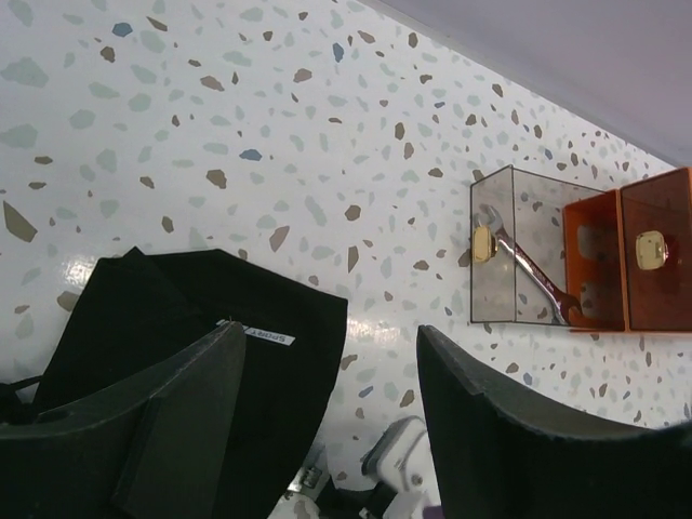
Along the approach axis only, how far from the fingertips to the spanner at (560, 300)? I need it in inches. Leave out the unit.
8.7
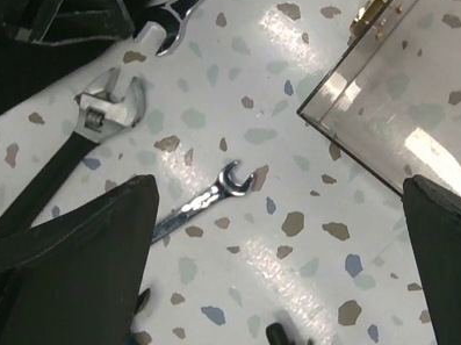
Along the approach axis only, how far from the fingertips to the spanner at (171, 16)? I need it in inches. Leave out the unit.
8.1
